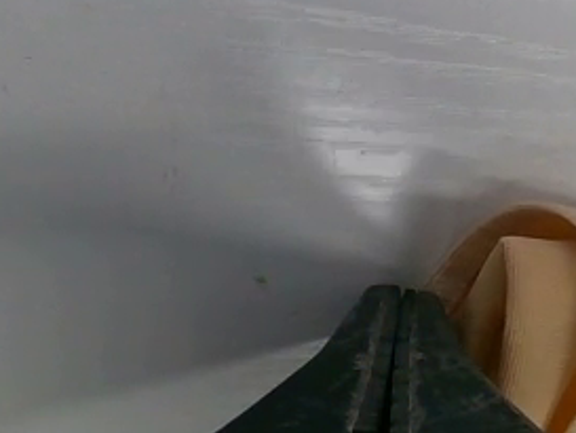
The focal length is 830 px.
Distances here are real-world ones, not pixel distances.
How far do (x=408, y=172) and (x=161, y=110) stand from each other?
0.041m

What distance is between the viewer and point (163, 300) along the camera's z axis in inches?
5.43

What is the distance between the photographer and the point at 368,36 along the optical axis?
12.6cm

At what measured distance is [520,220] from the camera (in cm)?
14.4

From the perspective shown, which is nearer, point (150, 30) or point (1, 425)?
point (150, 30)

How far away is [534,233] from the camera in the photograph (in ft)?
0.469

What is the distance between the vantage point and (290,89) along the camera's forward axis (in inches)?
4.99

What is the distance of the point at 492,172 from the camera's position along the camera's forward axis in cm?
14.2

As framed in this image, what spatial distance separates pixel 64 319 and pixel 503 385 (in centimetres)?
6.9

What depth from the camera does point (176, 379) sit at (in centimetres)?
14.5

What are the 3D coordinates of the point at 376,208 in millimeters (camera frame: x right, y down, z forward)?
(15, -1, 140)

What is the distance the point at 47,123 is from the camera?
12.1cm

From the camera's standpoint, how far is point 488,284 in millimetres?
134

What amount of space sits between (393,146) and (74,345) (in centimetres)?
6.0

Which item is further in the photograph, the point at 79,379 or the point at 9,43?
the point at 79,379

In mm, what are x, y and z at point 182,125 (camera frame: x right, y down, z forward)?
(-15, -13, 125)

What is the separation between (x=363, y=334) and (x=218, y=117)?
0.039 m

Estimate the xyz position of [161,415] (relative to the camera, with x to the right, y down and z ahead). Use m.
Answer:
(-0.021, 0.034, 0.148)

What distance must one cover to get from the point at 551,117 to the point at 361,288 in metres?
0.045

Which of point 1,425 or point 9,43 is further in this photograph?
point 1,425

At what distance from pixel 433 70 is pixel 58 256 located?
0.210ft
